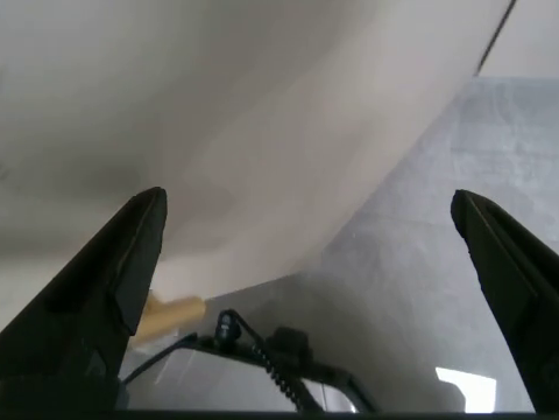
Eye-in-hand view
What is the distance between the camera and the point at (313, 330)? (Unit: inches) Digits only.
28.2
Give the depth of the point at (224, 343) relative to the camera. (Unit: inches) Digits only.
20.7
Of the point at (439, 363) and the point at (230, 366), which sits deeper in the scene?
point at (439, 363)
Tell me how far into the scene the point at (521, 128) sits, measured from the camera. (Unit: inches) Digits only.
25.4
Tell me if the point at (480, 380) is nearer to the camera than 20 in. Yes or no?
no
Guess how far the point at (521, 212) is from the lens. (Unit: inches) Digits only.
25.0
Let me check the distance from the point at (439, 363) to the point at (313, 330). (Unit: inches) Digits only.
8.9
